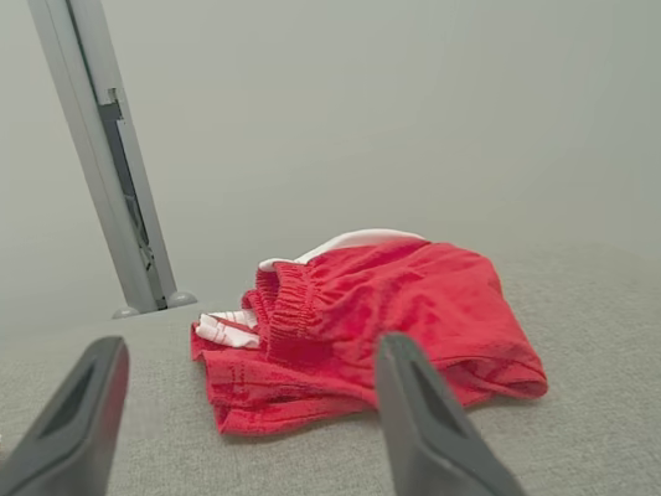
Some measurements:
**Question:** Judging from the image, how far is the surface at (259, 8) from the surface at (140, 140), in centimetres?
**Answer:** Estimated: 19.7cm.

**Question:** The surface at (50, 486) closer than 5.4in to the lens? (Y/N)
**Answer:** Y

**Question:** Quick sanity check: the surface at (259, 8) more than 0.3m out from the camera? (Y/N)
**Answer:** Y

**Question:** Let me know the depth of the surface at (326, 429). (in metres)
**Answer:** Around 0.302m.

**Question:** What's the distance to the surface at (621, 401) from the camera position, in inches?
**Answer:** 12.2in.

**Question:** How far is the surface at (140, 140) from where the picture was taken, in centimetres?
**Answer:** Close to 68.7cm.

